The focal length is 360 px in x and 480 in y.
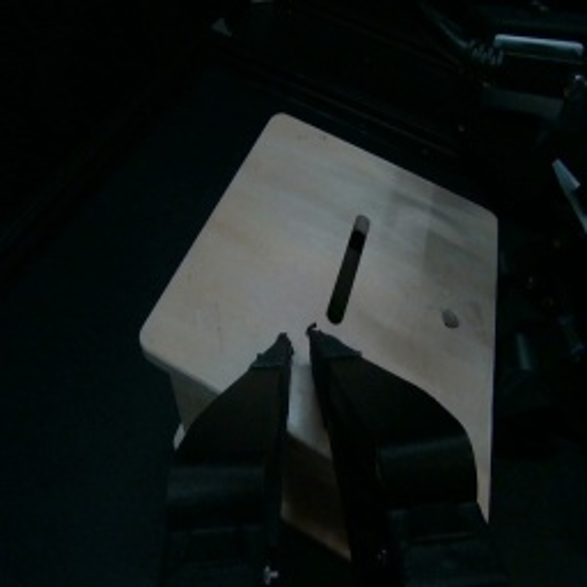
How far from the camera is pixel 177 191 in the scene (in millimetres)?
343

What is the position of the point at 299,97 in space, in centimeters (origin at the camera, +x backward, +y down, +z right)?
(-43.9, -18.3, 0.6)

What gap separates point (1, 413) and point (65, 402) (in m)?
0.038

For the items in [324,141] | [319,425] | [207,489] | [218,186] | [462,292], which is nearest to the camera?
[207,489]

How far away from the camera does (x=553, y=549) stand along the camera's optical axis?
23.3cm

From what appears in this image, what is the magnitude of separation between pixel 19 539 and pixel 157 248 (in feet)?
0.577

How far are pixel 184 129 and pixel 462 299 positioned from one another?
12.53 inches

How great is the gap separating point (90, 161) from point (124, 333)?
14.3 cm

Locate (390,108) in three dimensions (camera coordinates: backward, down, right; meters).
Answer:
(-0.438, -0.172, 0.118)

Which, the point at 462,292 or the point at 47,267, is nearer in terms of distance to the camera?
the point at 462,292

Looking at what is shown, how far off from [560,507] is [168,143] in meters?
0.409

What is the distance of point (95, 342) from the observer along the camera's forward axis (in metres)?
0.264

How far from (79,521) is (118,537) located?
0.025 m

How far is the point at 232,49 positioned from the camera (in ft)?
1.532

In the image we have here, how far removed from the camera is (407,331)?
168 mm

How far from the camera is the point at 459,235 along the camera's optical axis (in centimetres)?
20.2

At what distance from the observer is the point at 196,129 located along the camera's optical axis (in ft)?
1.271

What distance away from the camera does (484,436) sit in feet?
0.489

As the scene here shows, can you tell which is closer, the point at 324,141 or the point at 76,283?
the point at 324,141

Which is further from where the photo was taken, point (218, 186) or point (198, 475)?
point (218, 186)

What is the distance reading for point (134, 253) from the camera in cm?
30.5

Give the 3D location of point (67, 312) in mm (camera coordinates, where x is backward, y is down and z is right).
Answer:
(-272, 10, -173)

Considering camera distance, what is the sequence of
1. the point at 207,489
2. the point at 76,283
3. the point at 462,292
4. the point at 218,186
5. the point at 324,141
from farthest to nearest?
the point at 218,186 → the point at 76,283 → the point at 324,141 → the point at 462,292 → the point at 207,489
